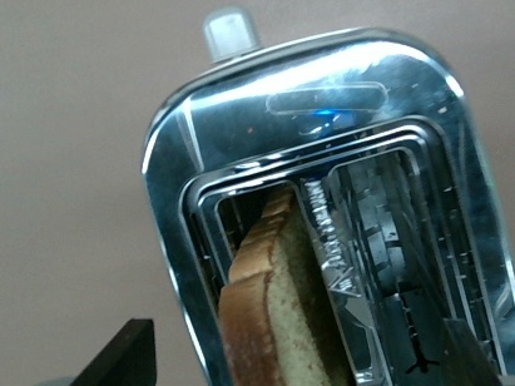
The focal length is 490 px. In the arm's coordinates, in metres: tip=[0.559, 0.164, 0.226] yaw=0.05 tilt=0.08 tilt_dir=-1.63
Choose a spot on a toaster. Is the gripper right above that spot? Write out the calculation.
Toaster: pixel (352, 118)
Where the gripper would land: (312, 229)
Offset right in the image ≈ 0.020 m
Offset up in the image ≈ 0.066 m
Image right, in the arm's axes = (cos(yaw), sin(yaw)) = (cos(0.05), sin(0.05)) = (0.999, 0.050)
Image up, in the arm's axes = (-sin(yaw), cos(yaw)) = (-0.050, 0.999)
Move = offset right × image right + offset up × image up = 0.020 × (0.999, 0.050) + 0.066 × (-0.050, 0.999) = (0.017, 0.067) m
Goal = tip + move = (0.559, 0.164) + (0.017, 0.067) = (0.576, 0.231) m
Length of the move = √(0.017² + 0.067²) = 0.069 m
Lined up (within 0.02 m)? 0.069 ≥ 0.02, so no
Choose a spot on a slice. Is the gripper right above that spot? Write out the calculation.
Slice: pixel (288, 362)
Where the gripper would land: (312, 229)
Offset right in the image ≈ -0.006 m
Offset up in the image ≈ -0.026 m
Image right, in the arm's axes = (cos(yaw), sin(yaw)) = (cos(0.05), sin(0.05)) = (0.999, 0.050)
Image up, in the arm's axes = (-sin(yaw), cos(yaw)) = (-0.050, 0.999)
Move = offset right × image right + offset up × image up = -0.006 × (0.999, 0.050) + (-0.026) × (-0.050, 0.999) = (-0.005, -0.026) m
Goal = tip + move = (0.559, 0.164) + (-0.005, -0.026) = (0.554, 0.138) m
Length of the move = √((-0.005)² + (-0.026)²) = 0.026 m
Lined up (within 0.02 m)? 0.026 ≥ 0.02, so no
